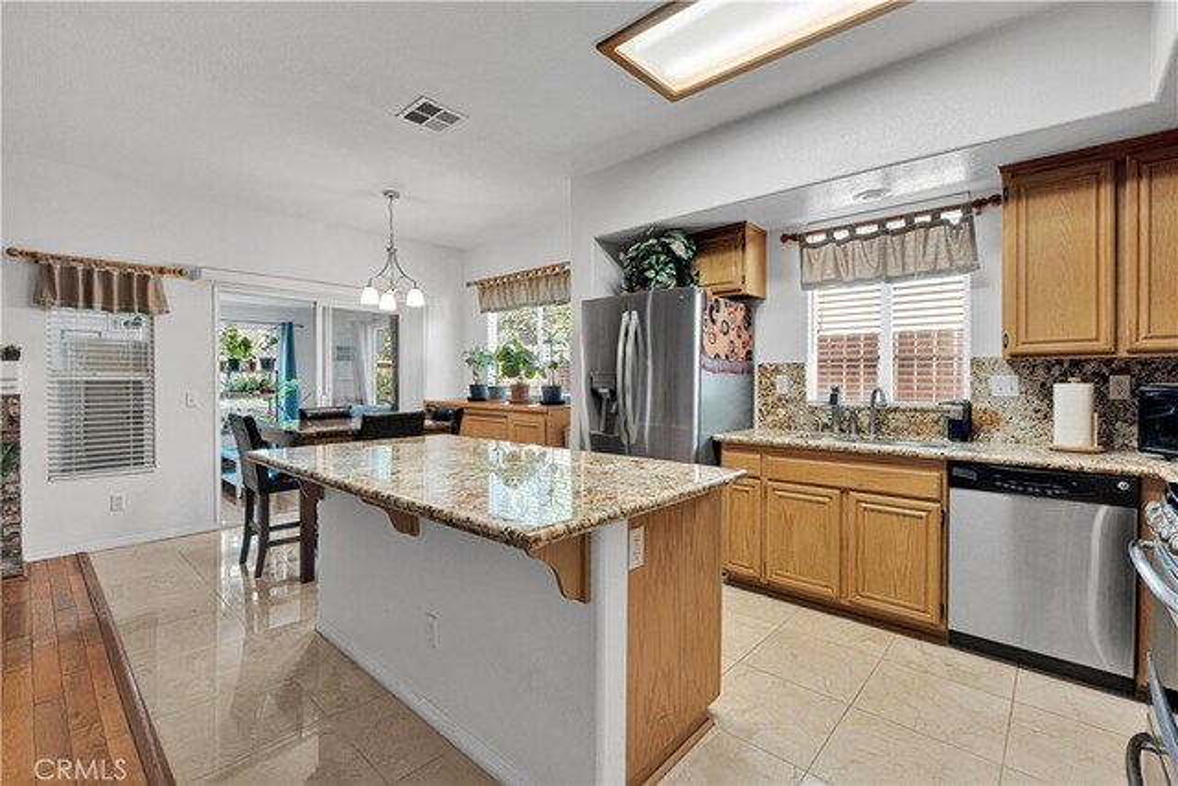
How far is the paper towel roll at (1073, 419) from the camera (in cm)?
247.7
